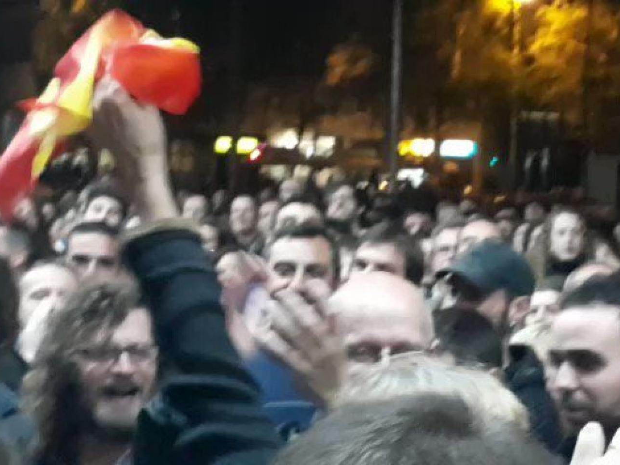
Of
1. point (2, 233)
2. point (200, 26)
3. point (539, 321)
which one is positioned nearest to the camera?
point (539, 321)

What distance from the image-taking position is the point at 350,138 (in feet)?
91.3

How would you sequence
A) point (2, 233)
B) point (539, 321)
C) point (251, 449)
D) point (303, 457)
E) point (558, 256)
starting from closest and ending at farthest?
point (303, 457) < point (251, 449) < point (539, 321) < point (2, 233) < point (558, 256)

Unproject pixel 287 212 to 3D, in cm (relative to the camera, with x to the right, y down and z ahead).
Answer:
(-12, -11, 856)

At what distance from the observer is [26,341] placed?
5.19 metres

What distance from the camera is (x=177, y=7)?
23309mm

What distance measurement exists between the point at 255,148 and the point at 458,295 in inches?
744

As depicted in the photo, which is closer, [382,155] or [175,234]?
[175,234]

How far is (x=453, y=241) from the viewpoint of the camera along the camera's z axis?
8207mm

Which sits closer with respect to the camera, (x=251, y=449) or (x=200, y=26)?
(x=251, y=449)

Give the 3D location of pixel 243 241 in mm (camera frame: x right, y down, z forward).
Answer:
(-457, 62, 10526)

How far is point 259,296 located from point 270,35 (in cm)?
2230

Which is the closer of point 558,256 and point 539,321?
point 539,321

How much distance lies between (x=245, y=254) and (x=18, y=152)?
2.70 m

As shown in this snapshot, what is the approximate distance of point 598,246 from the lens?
9755 millimetres

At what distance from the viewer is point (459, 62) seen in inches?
1032

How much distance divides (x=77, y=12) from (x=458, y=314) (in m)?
17.3

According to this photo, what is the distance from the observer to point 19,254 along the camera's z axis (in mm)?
7219

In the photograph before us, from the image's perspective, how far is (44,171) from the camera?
3013 millimetres

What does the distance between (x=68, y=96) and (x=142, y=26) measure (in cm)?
39

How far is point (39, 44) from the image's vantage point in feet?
75.3

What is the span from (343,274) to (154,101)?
14.5 feet

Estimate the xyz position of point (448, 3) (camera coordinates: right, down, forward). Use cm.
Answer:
(231, -383, 2544)
